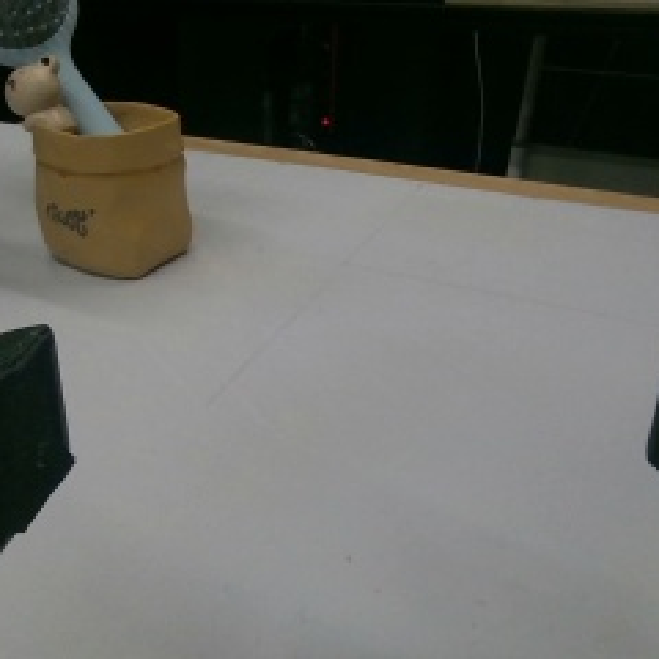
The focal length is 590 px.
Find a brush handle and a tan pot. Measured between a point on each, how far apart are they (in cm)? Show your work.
Brush handle: pixel (94, 119), depth: about 30.1 cm
Tan pot: pixel (111, 177), depth: about 28.2 cm
Difference across the image: about 3.8 cm
Depth difference = 30.1 - 28.2 = 1.9 cm
Straight-line distance = sqrt(difference across the image^2 + depth difference^2) = sqrt(3.8^2 + 1.9^2) = 4.2 cm
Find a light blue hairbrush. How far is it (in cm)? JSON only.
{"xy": [9, 31], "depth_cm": 30.6}
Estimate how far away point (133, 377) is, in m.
0.240
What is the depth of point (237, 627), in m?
0.151
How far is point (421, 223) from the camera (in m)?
0.374
